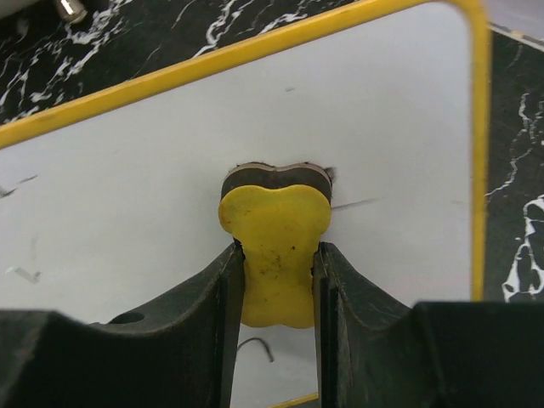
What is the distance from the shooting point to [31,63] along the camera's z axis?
406mm

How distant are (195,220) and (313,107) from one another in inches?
2.49

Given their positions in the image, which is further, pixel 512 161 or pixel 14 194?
pixel 512 161

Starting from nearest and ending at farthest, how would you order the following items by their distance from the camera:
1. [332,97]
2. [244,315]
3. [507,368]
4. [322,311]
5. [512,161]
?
[507,368] → [322,311] → [332,97] → [244,315] → [512,161]

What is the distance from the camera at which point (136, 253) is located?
15.6 centimetres

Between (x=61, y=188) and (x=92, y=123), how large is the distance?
0.029 meters

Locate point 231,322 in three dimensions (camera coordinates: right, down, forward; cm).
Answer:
(-1.1, 3.3, 10.2)

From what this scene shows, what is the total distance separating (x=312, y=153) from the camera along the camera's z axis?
133 millimetres

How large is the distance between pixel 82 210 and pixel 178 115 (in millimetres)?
53

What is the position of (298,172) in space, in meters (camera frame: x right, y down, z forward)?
(0.009, -0.011, 0.125)

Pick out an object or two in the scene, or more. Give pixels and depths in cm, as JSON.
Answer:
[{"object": "yellow eraser", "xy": [277, 222], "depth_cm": 12.4}]

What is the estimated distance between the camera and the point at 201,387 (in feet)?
0.234

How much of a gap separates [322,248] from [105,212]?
0.083m

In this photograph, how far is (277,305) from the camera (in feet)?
0.469

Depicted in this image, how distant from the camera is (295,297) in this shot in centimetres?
14.0

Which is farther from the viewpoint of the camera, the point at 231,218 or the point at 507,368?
the point at 231,218

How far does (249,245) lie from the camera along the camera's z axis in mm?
129

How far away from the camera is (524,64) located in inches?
11.68
